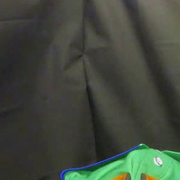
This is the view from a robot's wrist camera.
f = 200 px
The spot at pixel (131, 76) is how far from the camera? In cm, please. Looks like 82.8 centimetres.
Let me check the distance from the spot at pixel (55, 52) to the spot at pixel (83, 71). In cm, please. The distance is about 16.0 centimetres.
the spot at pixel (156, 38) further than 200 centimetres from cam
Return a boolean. false
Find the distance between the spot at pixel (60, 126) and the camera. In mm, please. I'd estimate 810 millimetres.
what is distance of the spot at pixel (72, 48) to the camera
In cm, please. The spot at pixel (72, 48) sits about 82.7 centimetres away.
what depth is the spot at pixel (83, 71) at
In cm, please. Approximately 86.6 centimetres.
